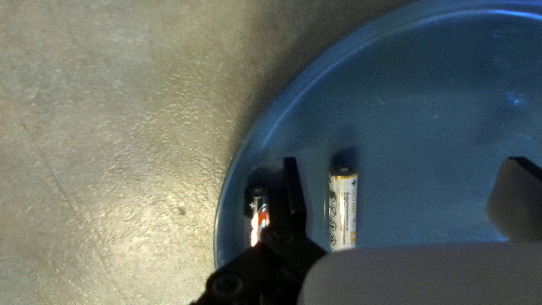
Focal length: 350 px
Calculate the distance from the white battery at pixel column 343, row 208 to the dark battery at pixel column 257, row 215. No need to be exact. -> The direct distance between the white battery at pixel column 343, row 208 and the dark battery at pixel column 257, row 215 works out to 4 cm.
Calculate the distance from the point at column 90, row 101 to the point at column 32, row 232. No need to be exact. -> The direct distance between the point at column 90, row 101 and the point at column 32, row 232 works out to 9 cm.
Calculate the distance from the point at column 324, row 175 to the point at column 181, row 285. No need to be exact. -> The direct distance between the point at column 324, row 175 and the point at column 181, row 285 works out to 11 cm.
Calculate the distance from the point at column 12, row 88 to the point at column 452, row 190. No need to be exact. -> The direct distance between the point at column 12, row 88 and the point at column 452, row 190 works out to 23 cm.
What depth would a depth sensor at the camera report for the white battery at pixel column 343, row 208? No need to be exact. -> Along the camera's viewing axis, the white battery at pixel column 343, row 208 is 18 cm out.
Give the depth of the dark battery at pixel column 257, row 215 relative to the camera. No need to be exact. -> By my estimate, the dark battery at pixel column 257, row 215 is 18 cm from the camera.
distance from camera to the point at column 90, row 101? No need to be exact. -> Along the camera's viewing axis, the point at column 90, row 101 is 16 cm out.
